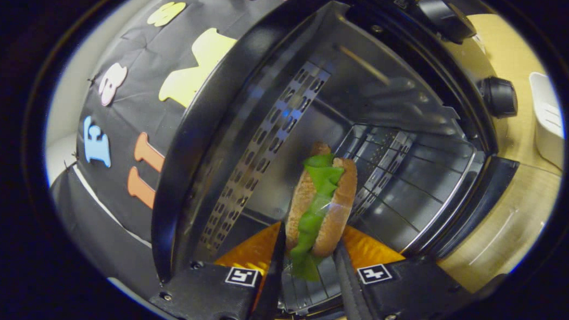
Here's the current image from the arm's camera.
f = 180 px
- How far away does the sandwich at column 321, row 208 sit from the point where this was shot, in cm? No need to be exact. Spell it out.
- ten centimetres
- Camera-to-surface at column 334, row 171 range, in cm? No need to be exact. Spell it out.
- ten centimetres
- Tell me how far it is between the rack at column 384, row 183 and the sandwich at column 321, row 208. Answer in cm. No need to be exact. Spell it out.
- eleven centimetres
- Which has the larger distance to the camera, the surface at column 397, row 223 or the rack at column 384, row 183?
- the rack at column 384, row 183
- What distance separates the surface at column 420, row 234 from the camera, in cm? No need to be exact. Spell it out.
- nine centimetres
- If you measured from the camera, would the surface at column 381, row 166 or the surface at column 413, row 238 be closer?
- the surface at column 413, row 238
- Can you tell how far the surface at column 408, row 134 is from the camera, in cm? No need to be exact. Spell it out.
- fourteen centimetres
